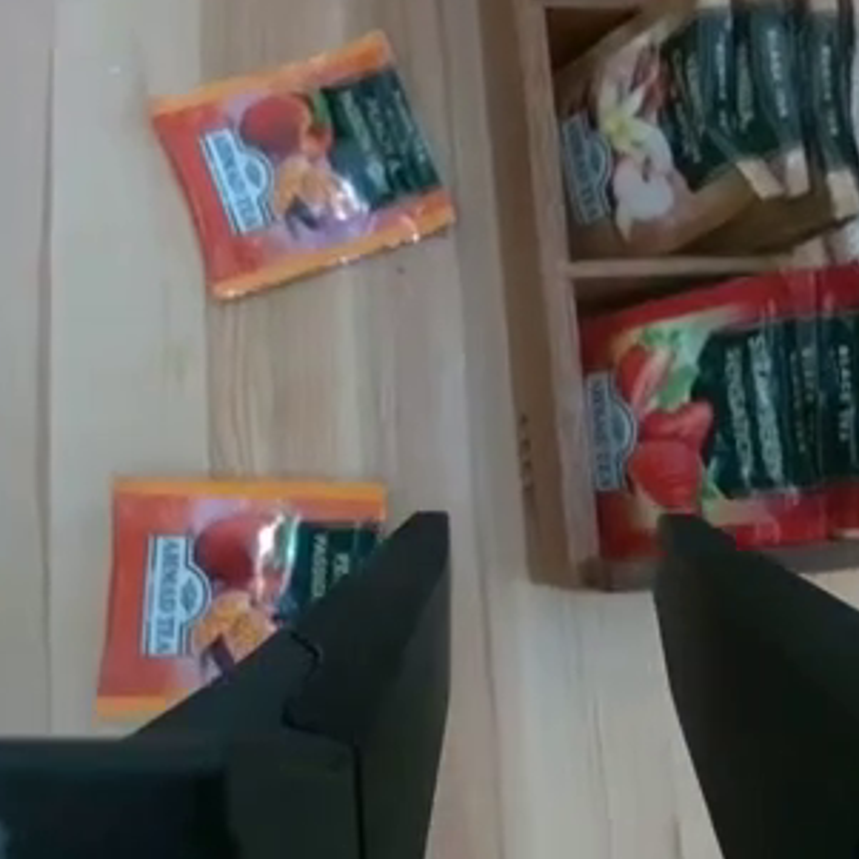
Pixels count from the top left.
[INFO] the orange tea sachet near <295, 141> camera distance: 28 cm.
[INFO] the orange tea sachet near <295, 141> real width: 7 cm.
